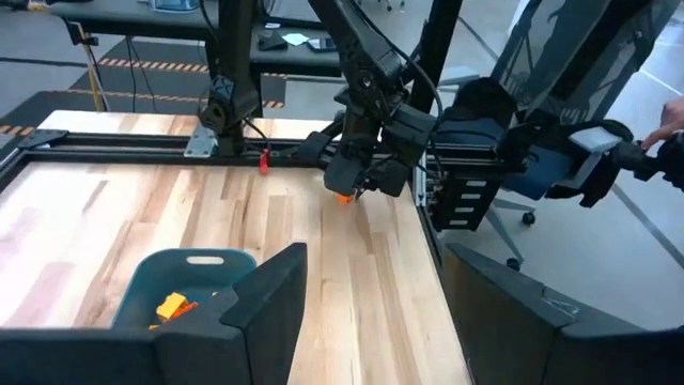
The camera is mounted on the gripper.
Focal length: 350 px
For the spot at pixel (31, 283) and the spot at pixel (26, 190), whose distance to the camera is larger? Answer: spot at pixel (26, 190)
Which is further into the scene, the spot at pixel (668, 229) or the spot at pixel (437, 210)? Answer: spot at pixel (668, 229)
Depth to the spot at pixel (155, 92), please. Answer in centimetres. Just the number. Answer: 238
